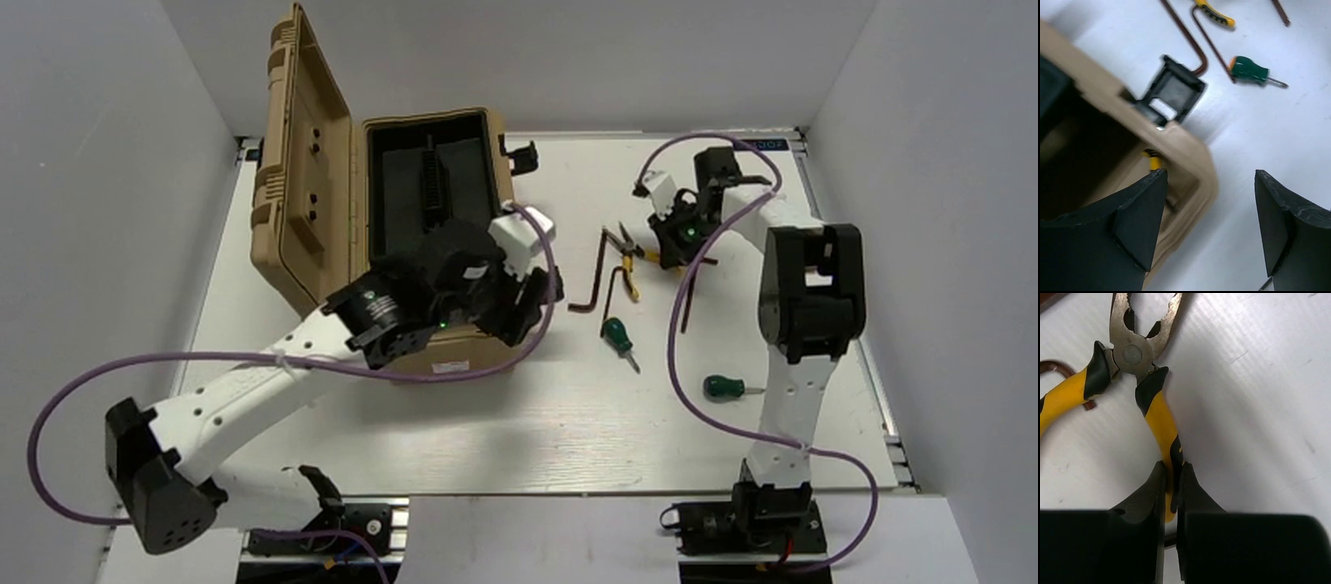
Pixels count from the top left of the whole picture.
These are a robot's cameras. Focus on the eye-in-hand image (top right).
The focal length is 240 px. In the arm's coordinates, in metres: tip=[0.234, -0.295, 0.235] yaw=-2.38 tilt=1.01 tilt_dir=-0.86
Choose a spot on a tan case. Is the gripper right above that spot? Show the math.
Tan case: at (1190, 154)
Going straight down, the gripper lands at: (1207, 175)
Offset right in the picture ≈ -0.015 m
Offset up in the picture ≈ 0.017 m
Picture right, in the arm's axes = (cos(yaw), sin(yaw)) = (cos(-2.38), sin(-2.38)) = (-0.724, -0.690)
Picture up, in the arm's axes = (-sin(yaw), cos(yaw)) = (0.690, -0.724)
Move = offset right × picture right + offset up × picture up = -0.015 × (-0.724, -0.690) + 0.017 × (0.690, -0.724) = (0.023, -0.002) m
New position = tip + move = (0.234, -0.295) + (0.023, -0.002) = (0.257, -0.297) m
Distance to move = √(0.023² + (-0.002)²) = 0.023 m
Lined up (within 0.02 m)? 0.023 ≥ 0.02, so no
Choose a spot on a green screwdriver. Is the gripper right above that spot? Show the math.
Green screwdriver: at (1251, 69)
Going straight down, the gripper lands at: (1207, 175)
Offset right in the picture ≈ 0.070 m
Offset up in the picture ≈ 0.159 m
Picture right, in the arm's axes = (cos(yaw), sin(yaw)) = (cos(-2.38), sin(-2.38)) = (-0.724, -0.690)
Picture up, in the arm's axes = (-sin(yaw), cos(yaw)) = (0.690, -0.724)
Move = offset right × picture right + offset up × picture up = 0.070 × (-0.724, -0.690) + 0.159 × (0.690, -0.724) = (0.059, -0.163) m
New position = tip + move = (0.234, -0.295) + (0.059, -0.163) = (0.293, -0.458) m
Distance to move = √(0.059² + (-0.163)²) = 0.173 m
Lined up (within 0.02 m)? 0.173 ≥ 0.02, so no
